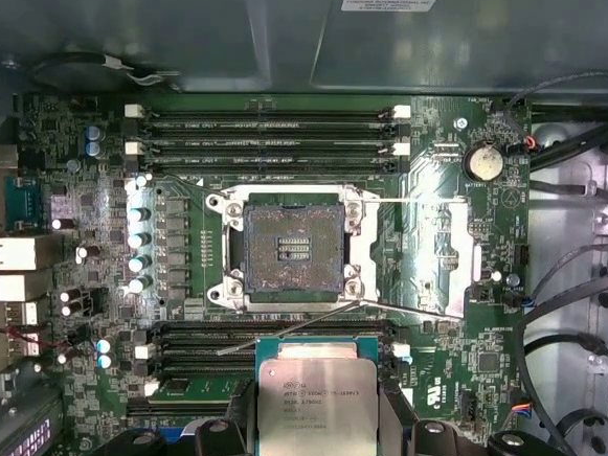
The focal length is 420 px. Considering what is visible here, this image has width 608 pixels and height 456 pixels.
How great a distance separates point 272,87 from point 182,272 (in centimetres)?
11.8

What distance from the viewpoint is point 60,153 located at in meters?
0.239

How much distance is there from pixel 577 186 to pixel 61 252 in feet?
1.066

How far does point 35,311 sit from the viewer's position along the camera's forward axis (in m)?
0.228

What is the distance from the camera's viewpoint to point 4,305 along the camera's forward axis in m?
0.225

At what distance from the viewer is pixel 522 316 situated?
0.260 m

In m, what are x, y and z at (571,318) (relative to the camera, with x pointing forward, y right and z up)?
(0.276, 0.177, -0.060)

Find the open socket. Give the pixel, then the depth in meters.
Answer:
[294, 250], 0.247 meters

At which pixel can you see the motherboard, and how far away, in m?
(504, 322), 0.260 m

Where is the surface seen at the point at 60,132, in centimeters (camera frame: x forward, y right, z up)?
(23.8, -14.3, 5.6)

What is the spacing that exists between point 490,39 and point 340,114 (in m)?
0.091

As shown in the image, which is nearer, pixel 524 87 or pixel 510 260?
pixel 524 87

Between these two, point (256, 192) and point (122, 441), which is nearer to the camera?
point (122, 441)

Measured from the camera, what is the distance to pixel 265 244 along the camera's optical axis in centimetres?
24.5

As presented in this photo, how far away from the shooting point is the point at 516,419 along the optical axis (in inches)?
10.41

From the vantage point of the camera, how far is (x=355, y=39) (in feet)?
0.556

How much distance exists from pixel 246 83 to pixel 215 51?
44 millimetres

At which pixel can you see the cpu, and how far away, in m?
(318, 403), 0.147 m

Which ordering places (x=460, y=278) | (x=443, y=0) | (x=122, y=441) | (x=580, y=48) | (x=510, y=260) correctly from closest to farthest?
(x=122, y=441), (x=443, y=0), (x=580, y=48), (x=460, y=278), (x=510, y=260)

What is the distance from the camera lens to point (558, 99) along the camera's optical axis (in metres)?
0.260
